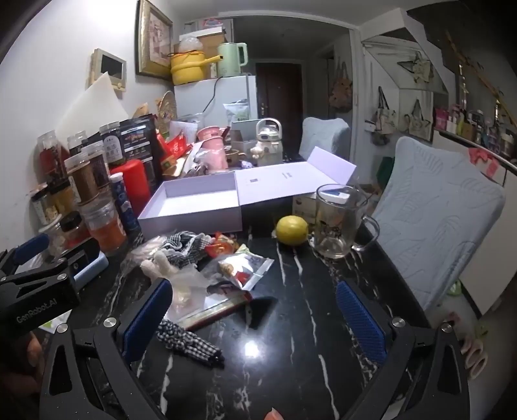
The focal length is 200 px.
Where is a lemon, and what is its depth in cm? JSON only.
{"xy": [292, 230], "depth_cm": 33.7}
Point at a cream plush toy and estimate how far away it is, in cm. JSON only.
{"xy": [162, 265], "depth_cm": 26.8}
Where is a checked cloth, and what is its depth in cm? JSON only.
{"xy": [184, 246], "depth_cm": 32.7}
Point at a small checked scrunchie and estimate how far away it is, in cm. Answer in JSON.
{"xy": [191, 342], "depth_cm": 18.9}
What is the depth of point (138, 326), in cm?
6.6
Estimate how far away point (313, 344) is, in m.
0.20
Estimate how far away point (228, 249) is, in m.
0.32
